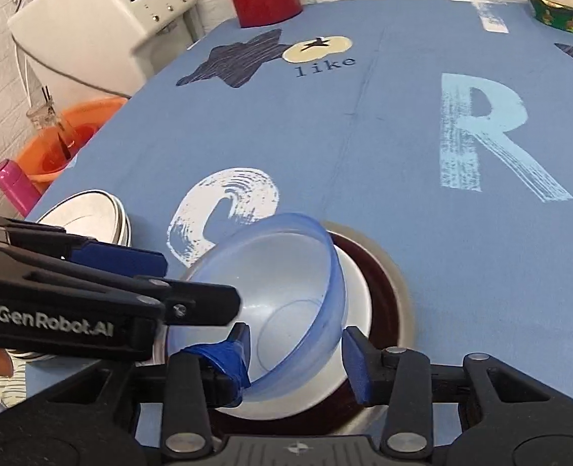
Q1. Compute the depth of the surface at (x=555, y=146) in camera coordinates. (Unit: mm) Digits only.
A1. 281

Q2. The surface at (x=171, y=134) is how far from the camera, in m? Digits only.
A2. 0.458

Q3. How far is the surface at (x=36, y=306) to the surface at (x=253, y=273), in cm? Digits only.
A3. 10.4

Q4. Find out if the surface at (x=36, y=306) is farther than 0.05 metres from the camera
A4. yes

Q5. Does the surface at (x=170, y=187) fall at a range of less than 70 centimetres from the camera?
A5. yes

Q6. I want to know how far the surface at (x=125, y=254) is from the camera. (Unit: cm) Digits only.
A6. 19.7

